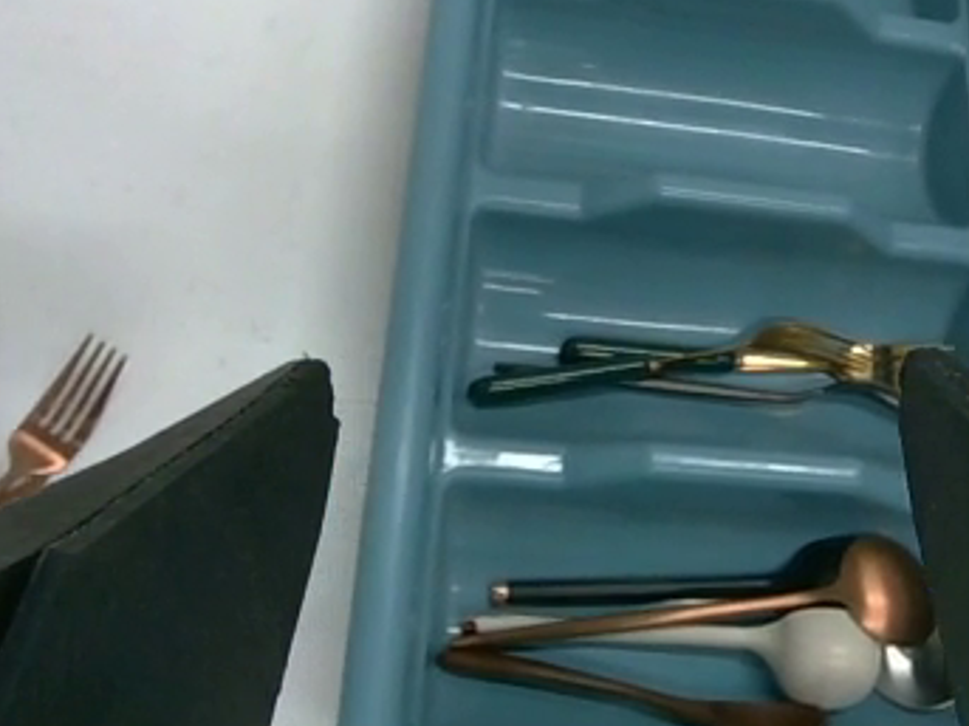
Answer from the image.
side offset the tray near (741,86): right 0.05 metres
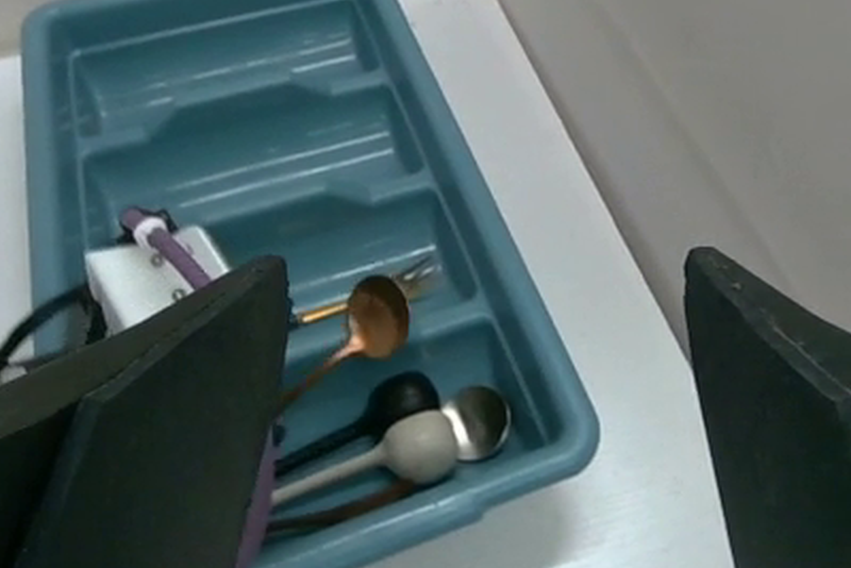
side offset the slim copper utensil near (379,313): left 0.07 metres
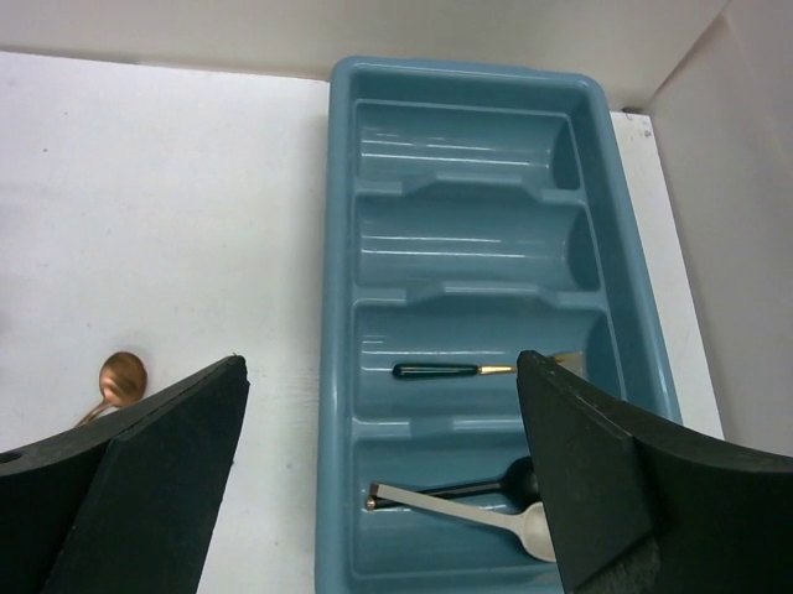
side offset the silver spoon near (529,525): right 0.11 metres
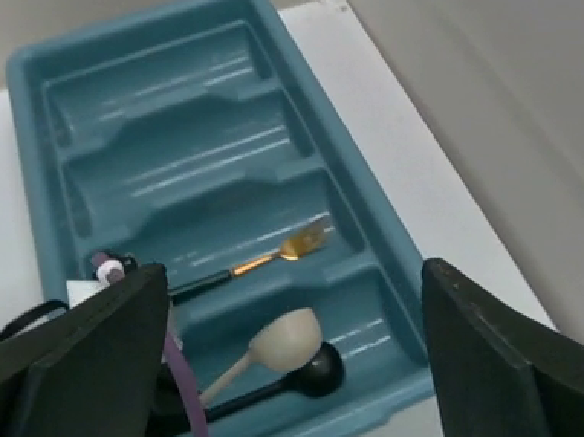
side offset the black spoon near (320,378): right 0.01 metres
